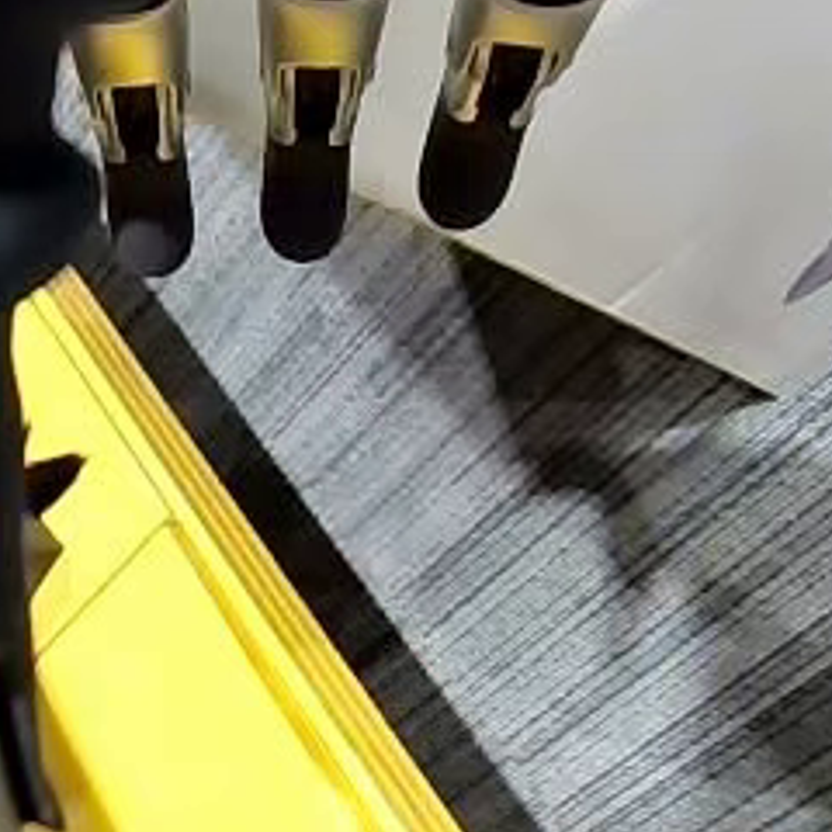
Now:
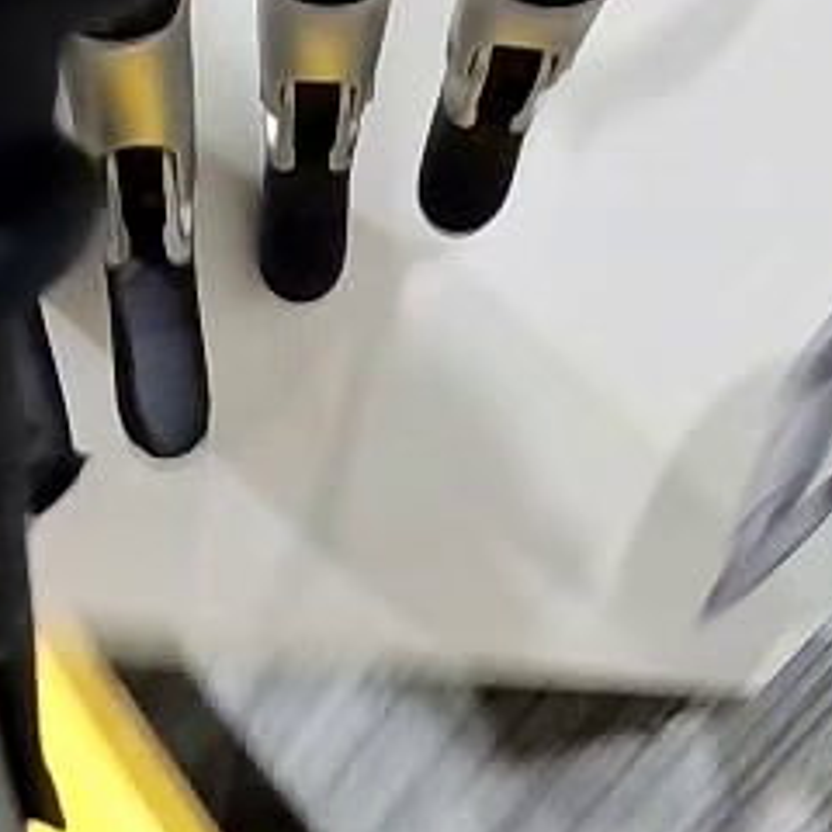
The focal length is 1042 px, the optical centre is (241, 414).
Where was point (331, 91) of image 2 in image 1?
on the gripper
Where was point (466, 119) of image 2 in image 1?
on the gripper
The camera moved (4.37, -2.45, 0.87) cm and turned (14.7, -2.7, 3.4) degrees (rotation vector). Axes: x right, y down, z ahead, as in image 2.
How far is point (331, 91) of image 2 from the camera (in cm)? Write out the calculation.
Same point in image 1: it moves with the camera, so can't triangulate
Depth by eye ≈ 13.2 cm
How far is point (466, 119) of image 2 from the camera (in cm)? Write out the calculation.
Same point in image 1: it moves with the camera, so can't triangulate
Depth by eye ≈ 13.5 cm
